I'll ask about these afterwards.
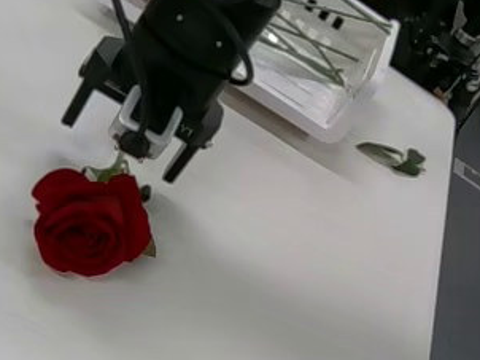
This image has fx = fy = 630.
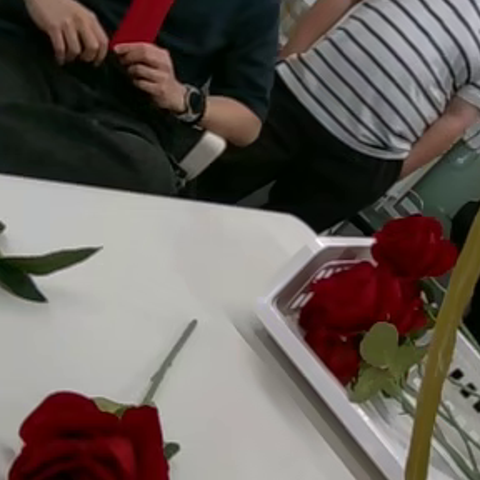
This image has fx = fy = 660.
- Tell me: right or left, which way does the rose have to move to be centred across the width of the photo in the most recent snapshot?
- Left
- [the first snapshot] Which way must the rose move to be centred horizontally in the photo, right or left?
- Right
